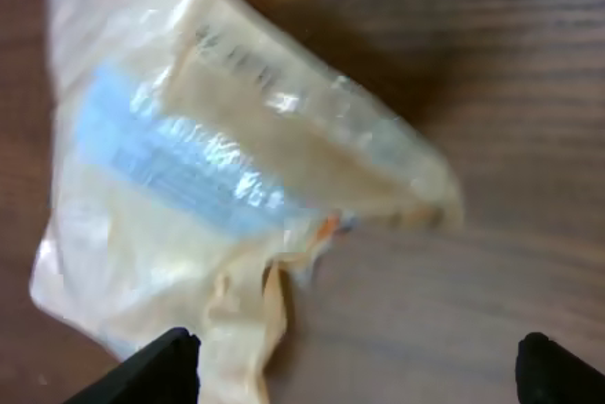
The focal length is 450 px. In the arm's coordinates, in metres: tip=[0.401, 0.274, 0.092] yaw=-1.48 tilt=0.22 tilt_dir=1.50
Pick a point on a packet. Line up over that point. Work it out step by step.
Packet: at (229, 152)
Where the gripper would land: (420, 188)
Offset right in the image ≈ -0.055 m
Offset up in the image ≈ 0.026 m
Image right, in the arm's axes = (cos(yaw), sin(yaw)) = (cos(-1.48), sin(-1.48)) = (0.091, -0.996)
Image up, in the arm's axes = (-sin(yaw), cos(yaw)) = (0.996, 0.091)
Move = offset right × image right + offset up × image up = -0.055 × (0.091, -0.996) + 0.026 × (0.996, 0.091) = (0.021, 0.057) m
New position = tip + move = (0.401, 0.274) + (0.021, 0.057) = (0.422, 0.331) m
Length of the move = √(0.021² + 0.057²) = 0.061 m
Lined up already (within 0.02 m)? 0.061 ≥ 0.02, so no
